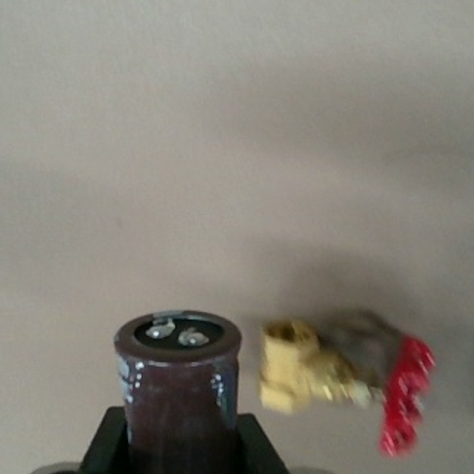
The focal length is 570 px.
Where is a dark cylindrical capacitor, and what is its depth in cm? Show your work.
Location: (177, 355)
Edge pixels: (130, 448), (236, 448)
Size in the image = 236 − 130 = 106 px
Actual size ≈ 2.5 cm
Depth = focal length × actual size / size in the image = 570 × 2.5 / 106 = 13.4 cm
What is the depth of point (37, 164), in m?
0.263
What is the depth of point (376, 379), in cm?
24.7
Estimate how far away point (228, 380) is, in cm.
13.0
